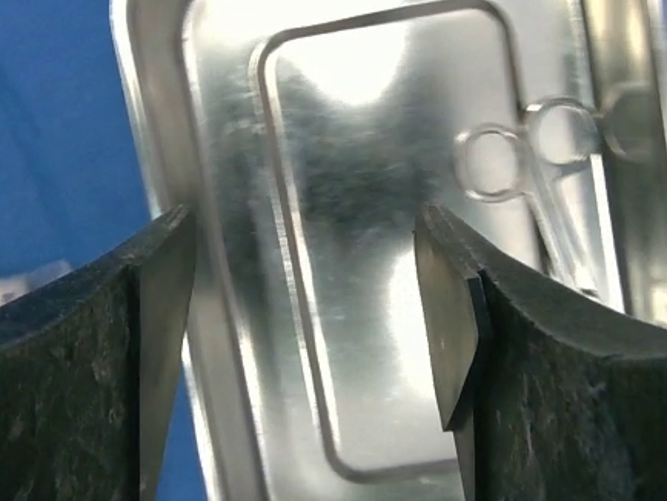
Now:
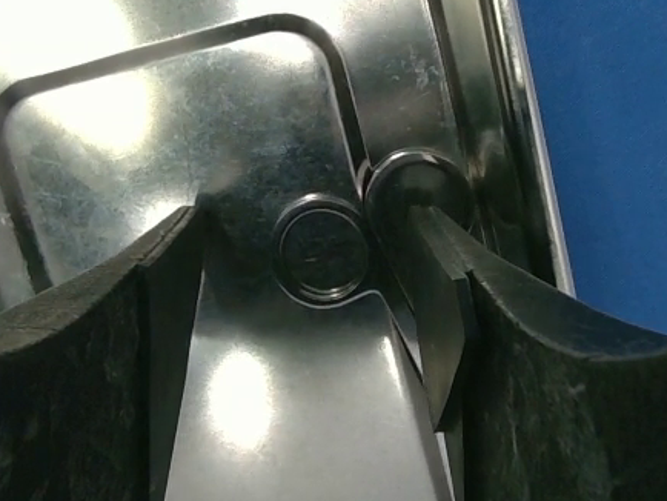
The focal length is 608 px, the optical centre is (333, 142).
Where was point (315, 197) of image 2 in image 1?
[486, 123]
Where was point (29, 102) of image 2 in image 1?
[289, 45]
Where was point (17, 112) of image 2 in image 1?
[280, 51]
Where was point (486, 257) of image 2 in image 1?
on the gripper
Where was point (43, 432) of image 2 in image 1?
on the gripper
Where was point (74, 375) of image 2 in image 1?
on the gripper
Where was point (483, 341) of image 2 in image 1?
on the gripper
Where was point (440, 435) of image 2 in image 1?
on the gripper
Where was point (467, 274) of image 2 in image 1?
on the gripper
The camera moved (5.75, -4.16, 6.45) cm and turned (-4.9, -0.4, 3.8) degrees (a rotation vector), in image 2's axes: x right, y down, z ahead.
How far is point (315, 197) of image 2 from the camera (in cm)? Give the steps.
In image 1: (486, 123)
Lens distortion: small
With the camera's turn undone = (486, 123) rotated by (4.9, 0.4, -3.8) degrees = (488, 60)
Disparity in x = 488 - 315 = 173 px
Pixels from centre = 488 - 333 = 155 px
Depth = (focal length * move right - pixels from centre * move ahead) / disparity = (608 * 5.75 - 155 * 6.45) / 173 = (3496 - 999.75) / 173 = 2496.25 / 173 = 14.4 cm
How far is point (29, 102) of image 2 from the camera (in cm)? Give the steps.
In image 1: (289, 45)
Lens distortion: small
With the camera's turn undone = (289, 45) rotated by (4.9, 0.4, -3.8) degrees = (284, -6)
Disparity in x = 284 - 29 = 255 px
Pixels from centre = 284 - 333 = -49 px
Depth = (focal length * move right - pixels from centre * move ahead) / disparity = (608 * 5.75 - (-49) * 6.45) / 255 = (3496 - (-316.05)) / 255 = 3812.05 / 255 = 14.9 cm
